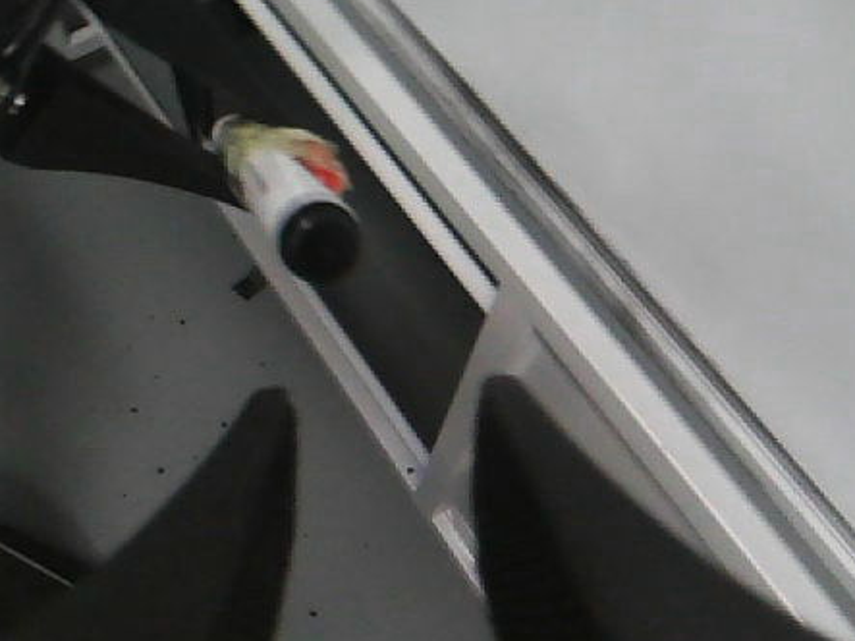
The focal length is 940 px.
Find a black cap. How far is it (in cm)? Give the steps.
Pixel: (319, 240)
Edge pixels: (280, 242), (358, 242)
Apparent size = 358 - 280 = 78 px
Physical size ~ 1.5 cm
Depth = focal length * physical size / apparent size = 940 * 1.5 / 78 = 18.1 cm
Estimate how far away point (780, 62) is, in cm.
18.8
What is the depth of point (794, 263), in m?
0.213
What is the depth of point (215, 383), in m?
1.138
